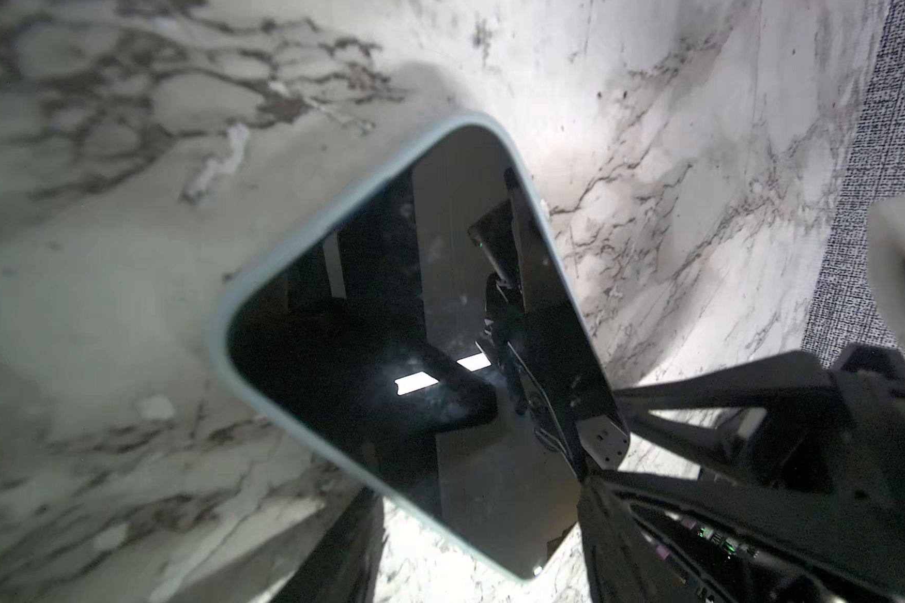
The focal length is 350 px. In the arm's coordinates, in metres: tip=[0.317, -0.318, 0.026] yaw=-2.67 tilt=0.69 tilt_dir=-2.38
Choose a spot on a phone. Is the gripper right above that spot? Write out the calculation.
Phone: pixel (401, 339)
Spot straight below the gripper: (456, 480)
Offset right in the picture ≈ -0.013 m
Offset up in the picture ≈ 0.043 m
Picture right, in the arm's axes = (cos(yaw), sin(yaw)) = (cos(-2.67), sin(-2.67)) = (-0.891, -0.454)
Picture up, in the arm's axes = (-sin(yaw), cos(yaw)) = (0.454, -0.891)
Move = offset right × picture right + offset up × picture up = -0.013 × (-0.891, -0.454) + 0.043 × (0.454, -0.891) = (0.031, -0.032) m
Target = tip + move = (0.317, -0.318) + (0.031, -0.032) = (0.348, -0.350) m
Distance to move = √(0.031² + (-0.032)²) = 0.045 m
Lined up (within 0.02 m)? 0.045 ≥ 0.02, so no
